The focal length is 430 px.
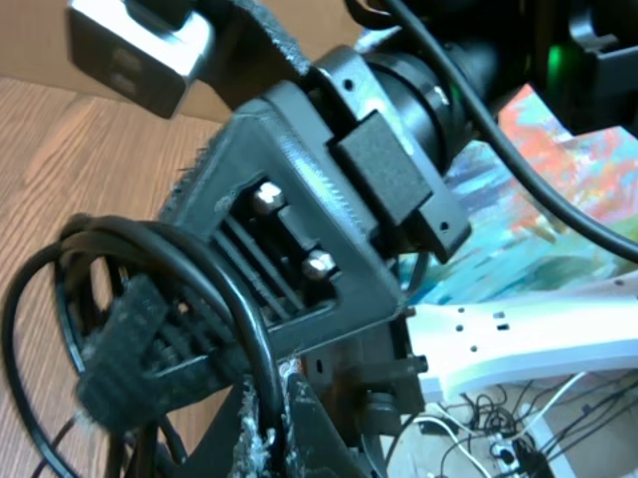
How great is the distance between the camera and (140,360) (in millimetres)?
98

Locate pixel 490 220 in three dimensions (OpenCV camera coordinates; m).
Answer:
(0.399, -0.044, 1.051)

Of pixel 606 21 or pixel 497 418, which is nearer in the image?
pixel 606 21

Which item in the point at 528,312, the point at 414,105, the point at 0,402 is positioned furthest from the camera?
the point at 0,402

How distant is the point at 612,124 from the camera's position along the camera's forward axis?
0.560ft

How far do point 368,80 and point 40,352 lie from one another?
42.9 cm

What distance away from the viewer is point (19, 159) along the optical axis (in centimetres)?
56.0

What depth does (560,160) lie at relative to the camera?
0.947 meters

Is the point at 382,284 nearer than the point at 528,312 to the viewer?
Yes

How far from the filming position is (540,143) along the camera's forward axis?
91.2cm

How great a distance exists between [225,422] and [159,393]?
0.040m

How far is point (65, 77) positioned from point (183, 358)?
2.506 ft

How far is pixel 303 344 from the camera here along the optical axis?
0.108 meters

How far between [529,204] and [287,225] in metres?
1.048

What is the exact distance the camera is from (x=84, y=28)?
0.122m

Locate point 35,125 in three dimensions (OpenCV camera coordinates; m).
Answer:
(-0.428, -0.171, 0.614)

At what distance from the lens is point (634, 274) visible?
12.65 inches

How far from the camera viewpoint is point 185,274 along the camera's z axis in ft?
0.296

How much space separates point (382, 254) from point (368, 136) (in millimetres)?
35

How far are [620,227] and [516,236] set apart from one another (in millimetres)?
251

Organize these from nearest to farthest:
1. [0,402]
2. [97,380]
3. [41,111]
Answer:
[97,380] → [0,402] → [41,111]

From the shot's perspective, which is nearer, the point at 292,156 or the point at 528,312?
the point at 292,156

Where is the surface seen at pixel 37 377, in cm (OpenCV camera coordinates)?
(-26.3, 13.0, 38.0)
